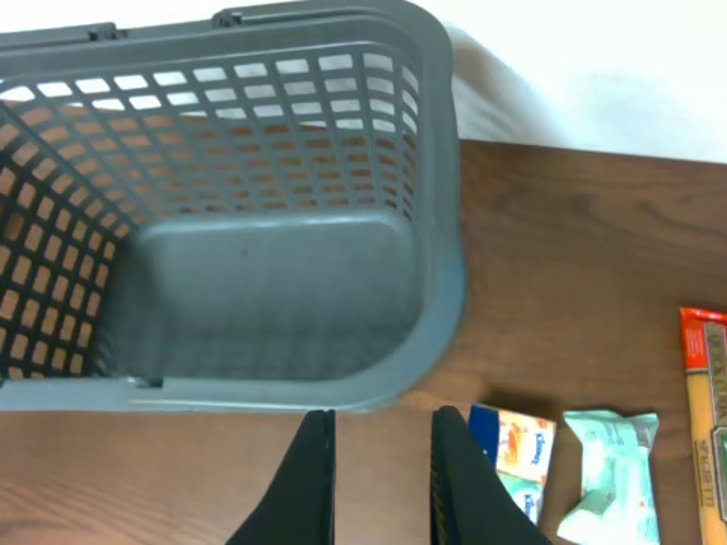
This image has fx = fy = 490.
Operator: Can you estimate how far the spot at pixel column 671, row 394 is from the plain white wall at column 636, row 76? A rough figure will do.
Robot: 13 inches
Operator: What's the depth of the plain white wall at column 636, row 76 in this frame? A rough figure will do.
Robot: 19 inches
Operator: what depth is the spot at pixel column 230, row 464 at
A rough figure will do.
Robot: 20 inches
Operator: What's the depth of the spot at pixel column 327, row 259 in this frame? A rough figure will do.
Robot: 22 inches
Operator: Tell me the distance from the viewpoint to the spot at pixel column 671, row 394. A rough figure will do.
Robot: 18 inches
